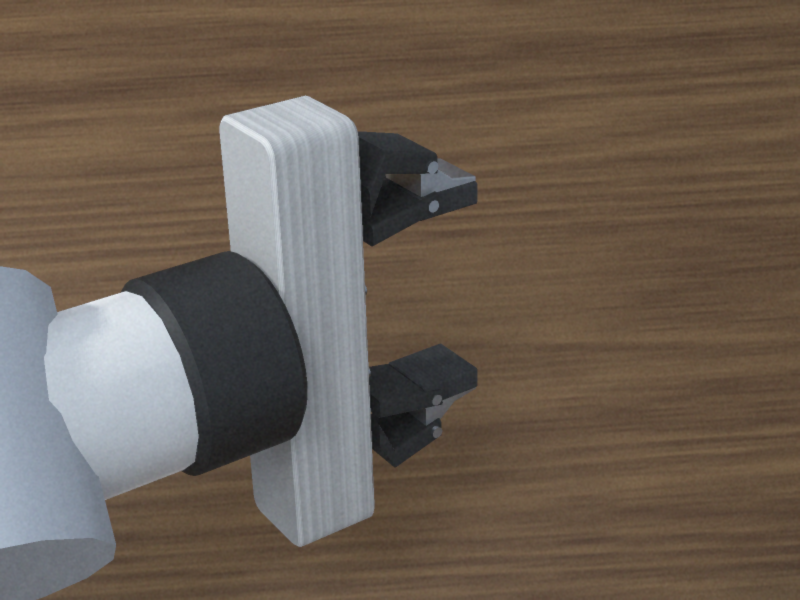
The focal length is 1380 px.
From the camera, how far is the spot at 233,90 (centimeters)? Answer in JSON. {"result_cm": 75.2}
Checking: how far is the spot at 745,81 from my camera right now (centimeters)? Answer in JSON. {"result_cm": 76.3}
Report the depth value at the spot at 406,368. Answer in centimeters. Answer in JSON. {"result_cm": 54.2}
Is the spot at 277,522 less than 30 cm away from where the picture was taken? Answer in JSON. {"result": false}
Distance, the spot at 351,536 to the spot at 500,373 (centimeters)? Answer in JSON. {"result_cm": 11.2}
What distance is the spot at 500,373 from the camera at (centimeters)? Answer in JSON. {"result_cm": 69.8}
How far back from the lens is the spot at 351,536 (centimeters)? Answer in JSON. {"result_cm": 66.7}
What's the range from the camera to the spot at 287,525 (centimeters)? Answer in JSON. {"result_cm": 51.9}
